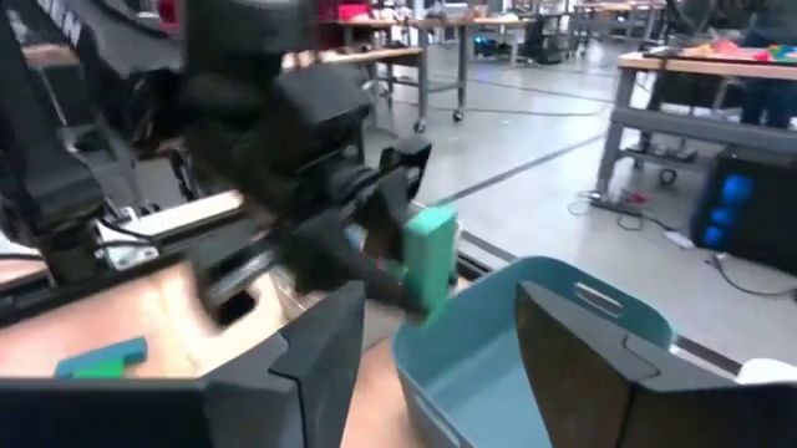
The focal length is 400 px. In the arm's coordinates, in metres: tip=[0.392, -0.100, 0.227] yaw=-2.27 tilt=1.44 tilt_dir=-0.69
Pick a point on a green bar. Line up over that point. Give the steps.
Green bar: at (429, 254)
Spot straight below the gripper: below the picture
Error right in the picture ≈ 0.000 m
Error up in the picture ≈ 0.082 m
Picture right, in the arm's axes = (cos(yaw), sin(yaw)) = (cos(-2.27), sin(-2.27)) = (-0.644, -0.765)
Picture up, in the arm's axes = (-sin(yaw), cos(yaw)) = (0.765, -0.644)
Move = error right * picture right + error up * picture up = 0.000 * (-0.644, -0.765) + 0.082 * (0.765, -0.644) = (0.063, -0.053) m
Target = tip + move = (0.392, -0.100) + (0.063, -0.053) = (0.455, -0.153) m
Distance to move = sqrt(0.063^2 + (-0.053)^2) = 0.082 m
Already lined up (within 0.02 m)? 0.082 >= 0.02, so no
